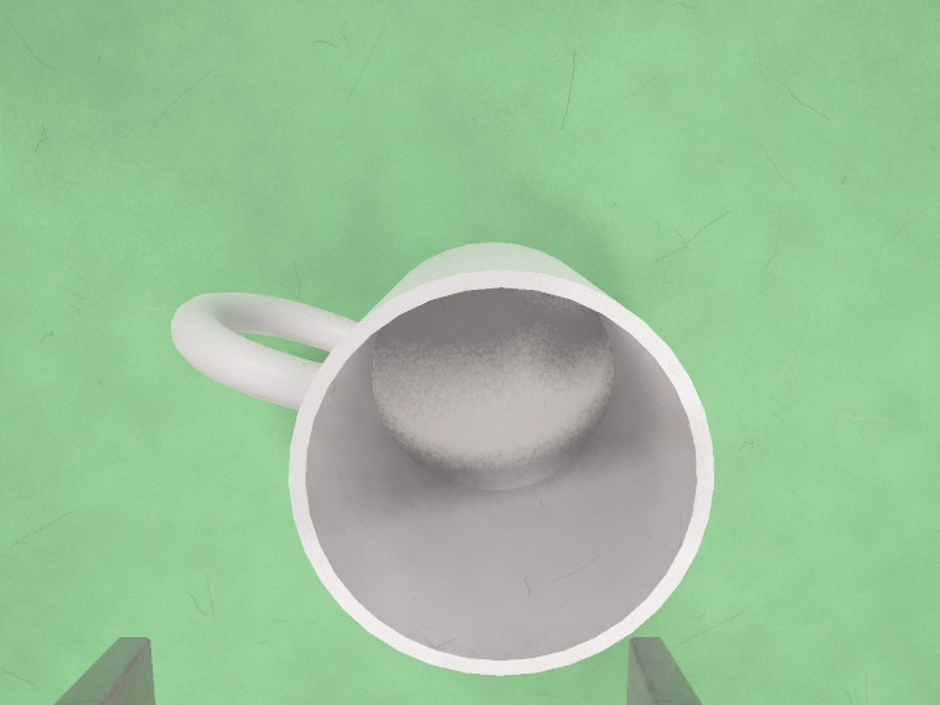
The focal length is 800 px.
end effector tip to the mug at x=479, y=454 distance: 13 centimetres.
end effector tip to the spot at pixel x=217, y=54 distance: 18 centimetres.
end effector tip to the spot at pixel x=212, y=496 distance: 15 centimetres.
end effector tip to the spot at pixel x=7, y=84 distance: 20 centimetres.
